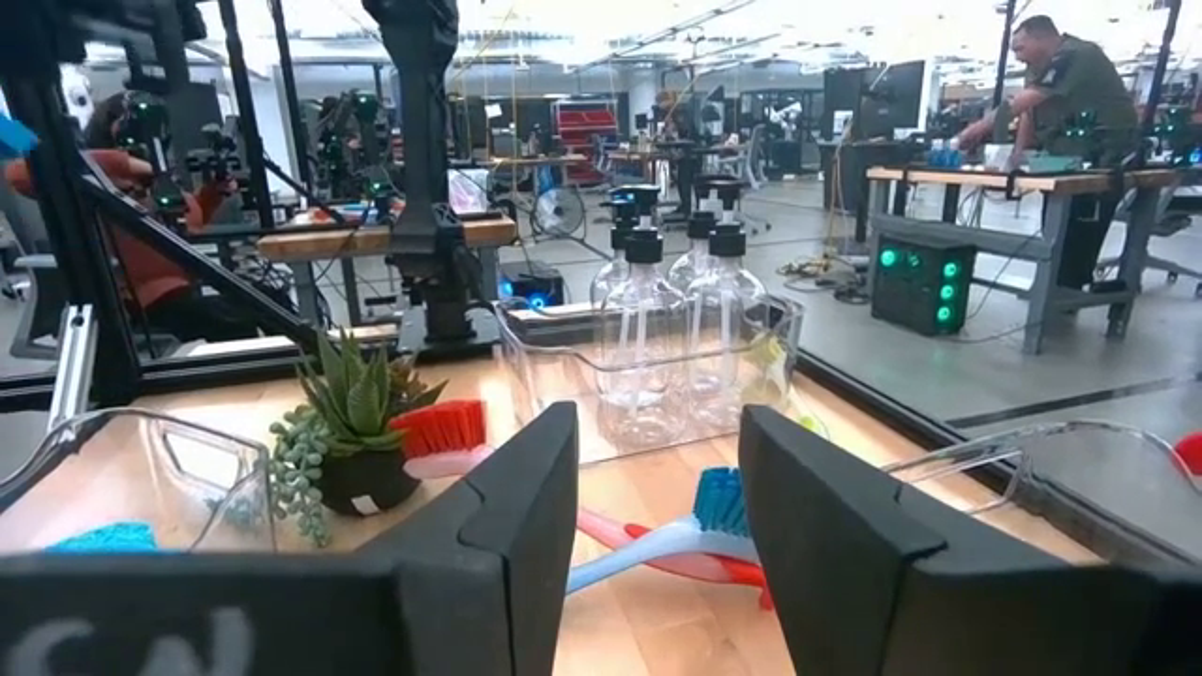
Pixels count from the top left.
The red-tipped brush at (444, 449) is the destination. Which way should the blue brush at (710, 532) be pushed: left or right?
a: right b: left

b

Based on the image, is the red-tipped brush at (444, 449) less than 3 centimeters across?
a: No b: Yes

a

